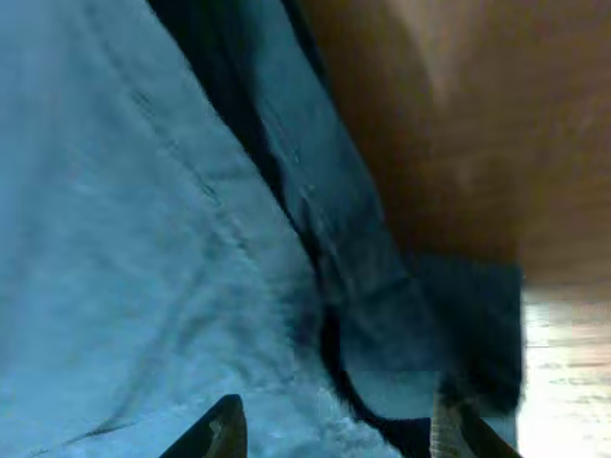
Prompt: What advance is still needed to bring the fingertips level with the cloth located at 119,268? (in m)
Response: 0.069

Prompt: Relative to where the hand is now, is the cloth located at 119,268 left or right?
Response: left

